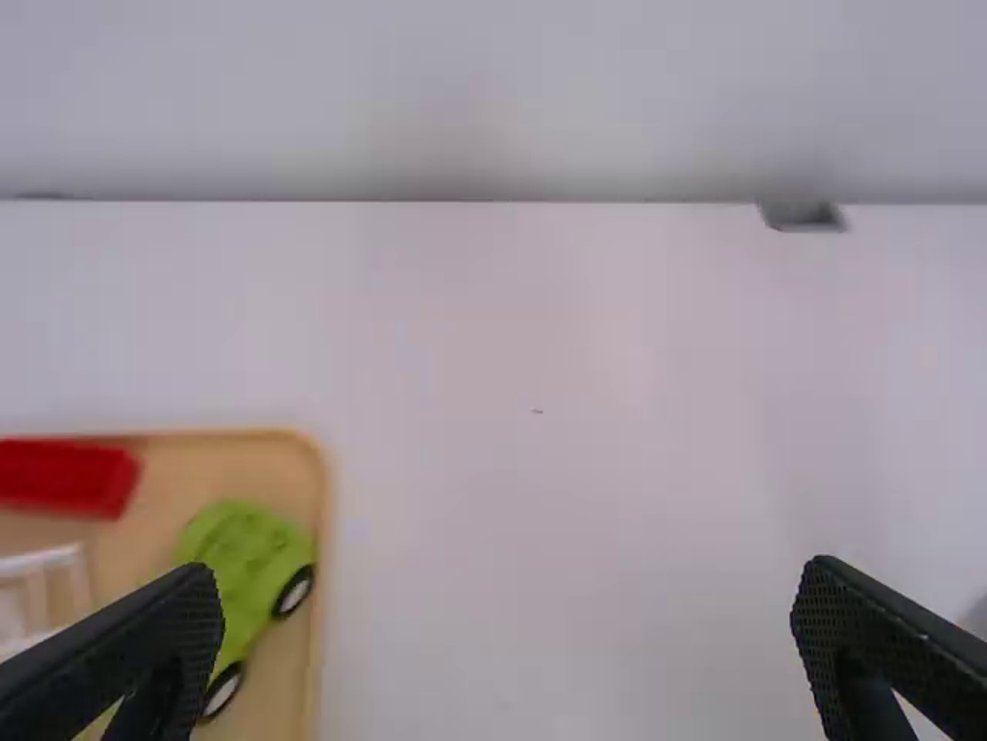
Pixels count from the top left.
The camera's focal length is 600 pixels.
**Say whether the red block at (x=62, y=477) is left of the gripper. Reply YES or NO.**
YES

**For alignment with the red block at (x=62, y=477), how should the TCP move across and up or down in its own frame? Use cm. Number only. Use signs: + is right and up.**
[-22, -10]

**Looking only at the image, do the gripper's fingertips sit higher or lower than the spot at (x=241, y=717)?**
higher

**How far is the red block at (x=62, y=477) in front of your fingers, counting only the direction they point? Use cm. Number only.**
17

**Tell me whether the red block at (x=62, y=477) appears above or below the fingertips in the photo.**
above

